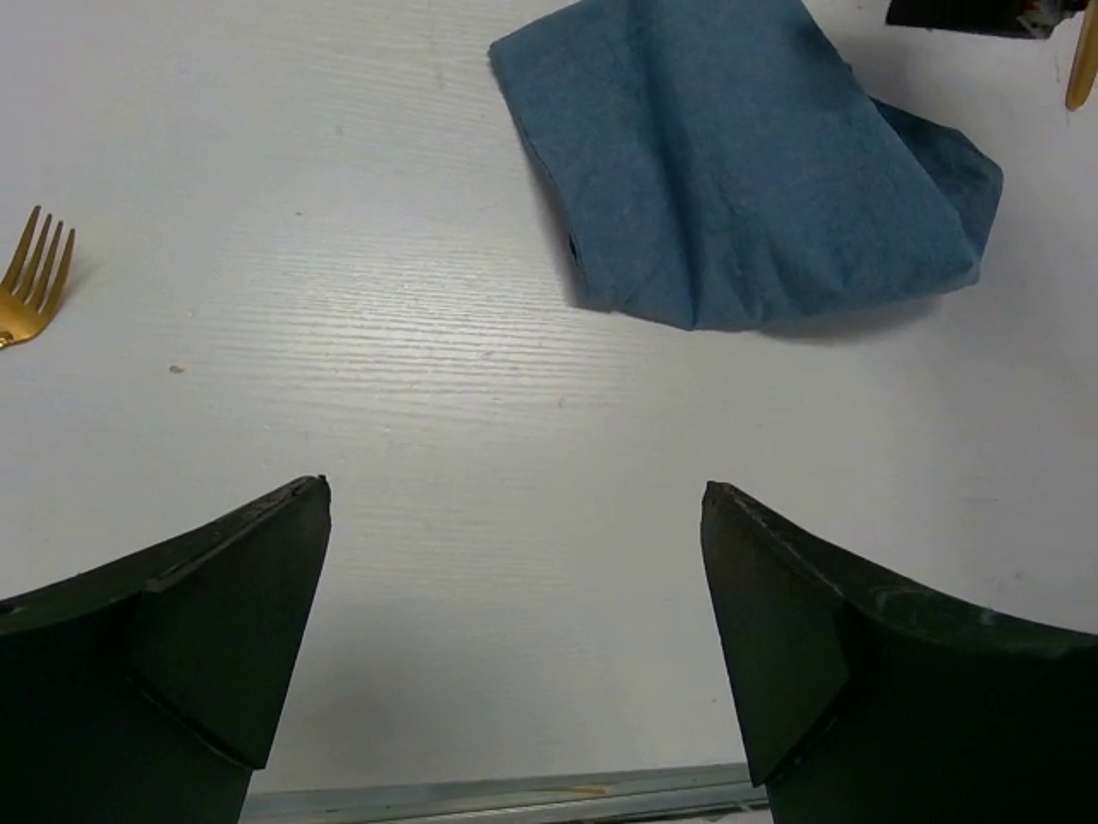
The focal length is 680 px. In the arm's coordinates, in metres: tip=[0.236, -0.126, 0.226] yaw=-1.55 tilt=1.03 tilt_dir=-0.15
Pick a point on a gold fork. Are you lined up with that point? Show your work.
Gold fork: pixel (31, 290)
Going straight down, the gripper lands at: (418, 498)
Offset right in the picture ≈ -0.188 m
Offset up in the picture ≈ 0.097 m
Picture right, in the arm's axes = (cos(yaw), sin(yaw)) = (cos(-1.55), sin(-1.55)) = (0.021, -1.000)
Picture up, in the arm's axes = (-sin(yaw), cos(yaw)) = (1.000, 0.021)
Move = offset right × picture right + offset up × picture up = -0.188 × (0.021, -1.000) + 0.097 × (1.000, 0.021) = (0.093, 0.190) m
Goal = tip + move = (0.236, -0.126) + (0.093, 0.190) = (0.329, 0.064) m
Distance to move = √(0.093² + 0.190²) = 0.212 m
Lined up (within 0.02 m)? 0.212 ≥ 0.02, so no
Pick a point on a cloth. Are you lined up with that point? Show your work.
Cloth: pixel (738, 187)
Going straight down, the gripper lands at: (418, 498)
Offset right in the picture ≈ 0.158 m
Offset up in the picture ≈ 0.164 m
Picture right, in the arm's axes = (cos(yaw), sin(yaw)) = (cos(-1.55), sin(-1.55)) = (0.021, -1.000)
Picture up, in the arm's axes = (-sin(yaw), cos(yaw)) = (1.000, 0.021)
Move = offset right × picture right + offset up × picture up = 0.158 × (0.021, -1.000) + 0.164 × (1.000, 0.021) = (0.167, -0.155) m
Goal = tip + move = (0.236, -0.126) + (0.167, -0.155) = (0.403, -0.281) m
Distance to move = √(0.167² + (-0.155)²) = 0.228 m
Lined up (within 0.02 m)? 0.228 ≥ 0.02, so no
